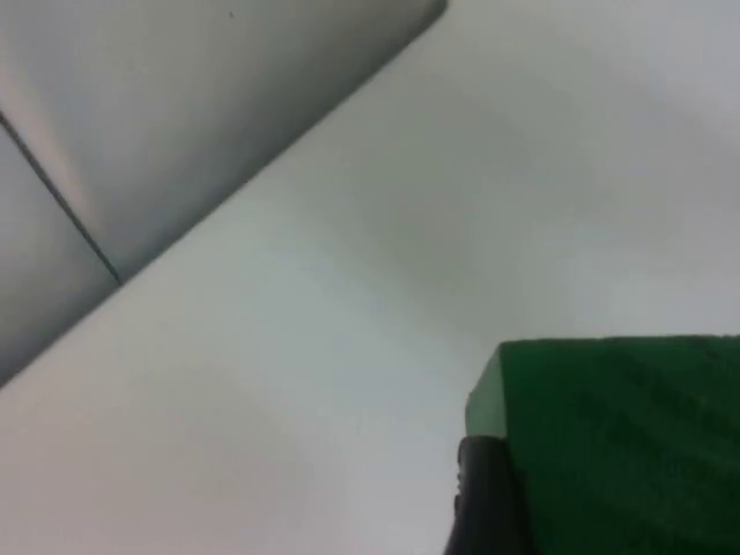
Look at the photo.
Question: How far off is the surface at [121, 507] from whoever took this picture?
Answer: Somewhere near 31.6cm.

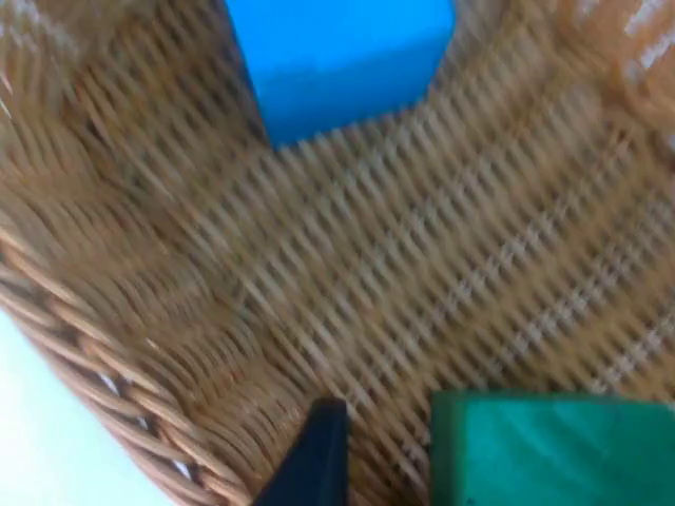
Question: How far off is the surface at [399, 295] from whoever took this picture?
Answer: Somewhere near 19.9cm.

